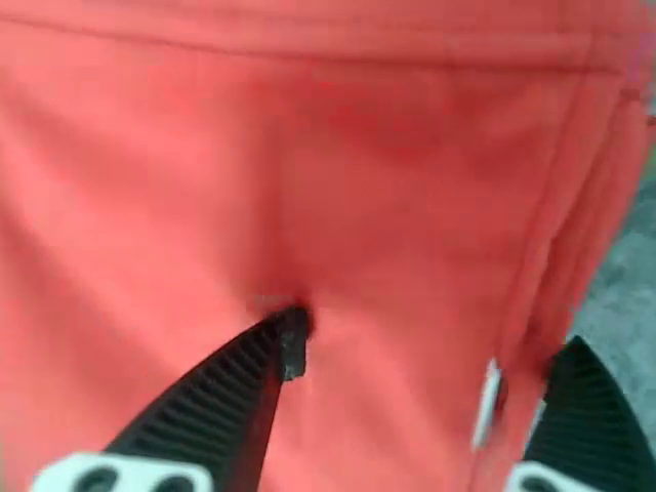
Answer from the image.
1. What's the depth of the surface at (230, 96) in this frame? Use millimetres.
About 114 millimetres.
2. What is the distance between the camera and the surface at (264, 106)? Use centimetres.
About 11.3 centimetres.
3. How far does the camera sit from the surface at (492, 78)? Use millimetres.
About 101 millimetres.
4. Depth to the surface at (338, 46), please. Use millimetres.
About 105 millimetres.
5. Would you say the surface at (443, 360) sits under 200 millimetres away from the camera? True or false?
True.
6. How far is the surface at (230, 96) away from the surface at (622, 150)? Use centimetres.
About 9.1 centimetres.
